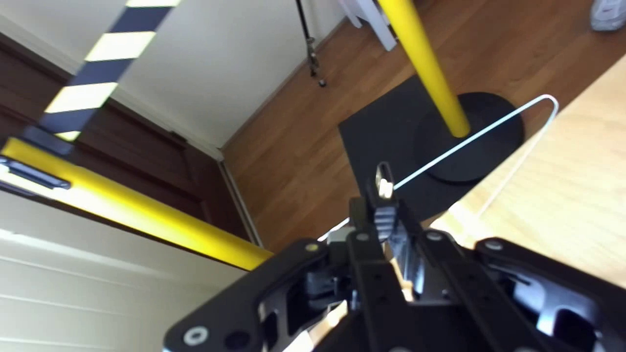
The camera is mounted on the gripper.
> What distance separates pixel 427,13 from the camera? Measure in metres. Number only.
1.73
> Which is more close to camera, pixel 329,337 or pixel 131,90?
pixel 329,337
> Tell me the distance from the viewpoint to pixel 9,73. Measure in metres. Number only.
1.22
> Looking at this photo, is pixel 390,142 farther from the camera than pixel 223,43? Return a boolean.
False
